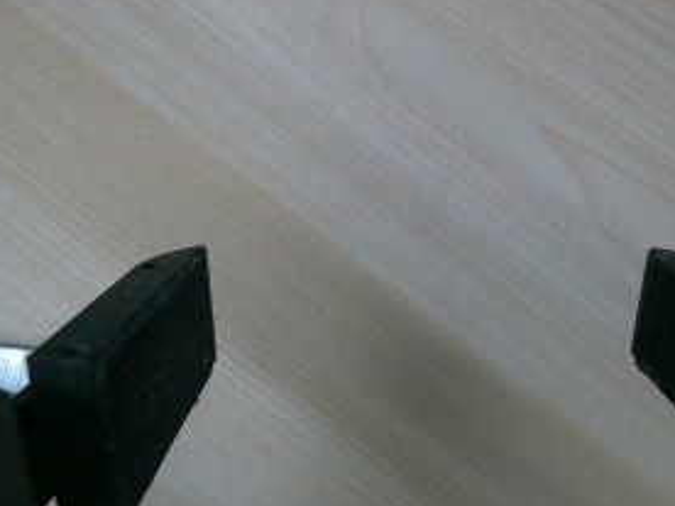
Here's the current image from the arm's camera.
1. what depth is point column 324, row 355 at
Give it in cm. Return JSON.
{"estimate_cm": 15.2}
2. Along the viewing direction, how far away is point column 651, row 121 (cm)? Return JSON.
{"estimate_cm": 16.1}
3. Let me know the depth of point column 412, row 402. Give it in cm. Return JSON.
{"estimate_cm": 14.9}
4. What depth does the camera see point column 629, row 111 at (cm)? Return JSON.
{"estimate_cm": 16.2}
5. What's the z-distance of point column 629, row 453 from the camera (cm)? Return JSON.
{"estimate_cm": 14.4}
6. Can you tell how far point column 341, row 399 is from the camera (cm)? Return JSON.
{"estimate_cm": 15.0}
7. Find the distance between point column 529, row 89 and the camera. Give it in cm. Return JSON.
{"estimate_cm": 16.4}
